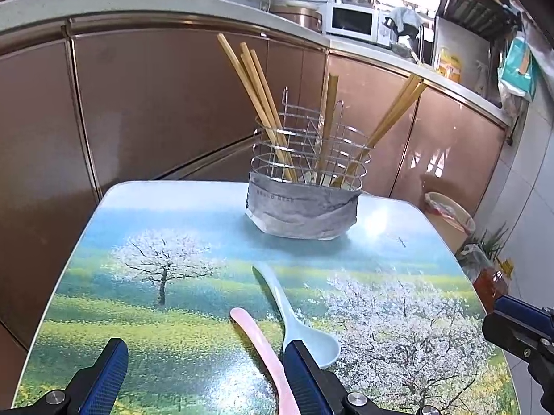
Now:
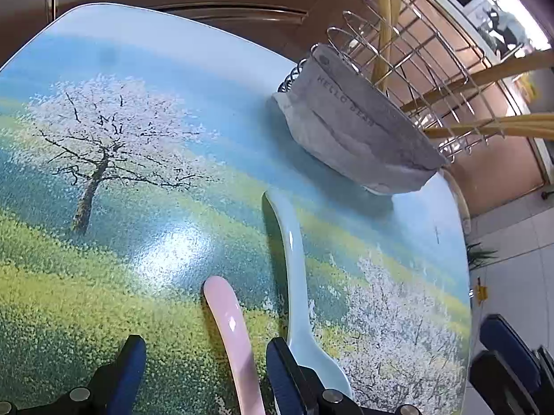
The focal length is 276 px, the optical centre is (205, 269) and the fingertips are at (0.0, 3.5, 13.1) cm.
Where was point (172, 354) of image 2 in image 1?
[221, 348]
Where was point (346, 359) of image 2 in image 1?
[339, 336]
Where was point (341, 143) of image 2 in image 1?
[285, 220]
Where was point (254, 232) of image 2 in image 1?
[252, 285]
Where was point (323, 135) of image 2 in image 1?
[274, 221]
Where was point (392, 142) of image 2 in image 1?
[311, 203]
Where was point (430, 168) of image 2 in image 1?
[346, 201]
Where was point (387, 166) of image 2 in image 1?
[318, 218]
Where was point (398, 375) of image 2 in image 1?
[396, 339]
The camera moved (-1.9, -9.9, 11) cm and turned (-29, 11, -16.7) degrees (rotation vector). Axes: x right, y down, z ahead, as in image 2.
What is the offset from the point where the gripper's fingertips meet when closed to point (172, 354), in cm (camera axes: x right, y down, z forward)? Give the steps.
Match in image 1: (221, 348)
Lens distortion: small
Corrected for the turn = (221, 348) rotated by (29, -11, 16.7) degrees = (165, 200)
Disparity in y = 200 - 354 = -154 px
Pixels from centre = 200 - 269 = -69 px
Depth = (focal length × move down - pixels from centre × move ahead) / disparity = (276 × (-9.9) - (-69) × 11) / (-154) = (-2732.4 - (-759)) / (-154) = -1973.4 / (-154) = 12.8 cm
Right of the camera ≈ -1.6 cm
Down from the camera ≈ 4.1 cm
From the fingertips = (right, down, depth) - fingertips = (-1.6, 4.1, 12.8) - (0.0, 3.5, 13.1) = (-1.6, 0.6, -0.3) cm
If I closed now, would that point be between the fingertips? yes
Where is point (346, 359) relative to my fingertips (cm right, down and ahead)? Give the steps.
Match in image 1: (339, 336)
Lens distortion: large, but it has little effect on this depth
Corrected for the turn = (339, 336) rotated by (29, -11, 16.7) degrees = (274, 221)
Disparity in y = 221 - 359 = -138 px
Pixels from centre = 221 - 269 = -48 px
Depth = (focal length × move down - pixels from centre × move ahead) / disparity = (276 × (-9.9) - (-48) × 11) / (-138) = (-2732.4 - (-528)) / (-138) = -2204.4 / (-138) = 16.0 cm
Right of the camera ≈ 9.5 cm
Down from the camera ≈ 6.0 cm
From the fingertips = (right, down, depth) - fingertips = (9.5, 6.0, 16.0) - (0.0, 3.5, 13.1) = (9.5, 2.5, 2.9) cm
If I closed now, would that point be between the fingertips? no
